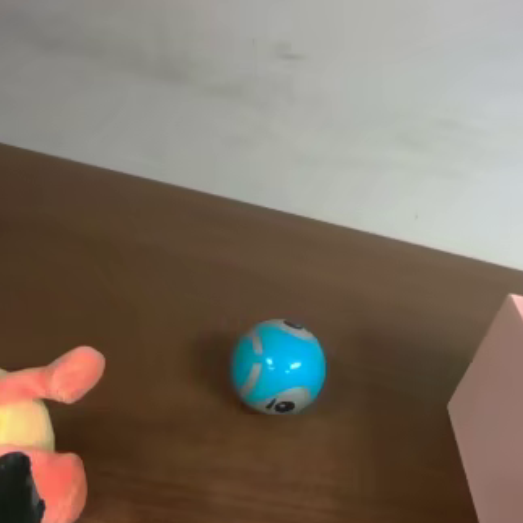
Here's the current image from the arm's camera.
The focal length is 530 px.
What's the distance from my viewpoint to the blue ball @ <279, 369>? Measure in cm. 31.1 centimetres from the camera.
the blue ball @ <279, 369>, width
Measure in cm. 5.7 centimetres, roughly.
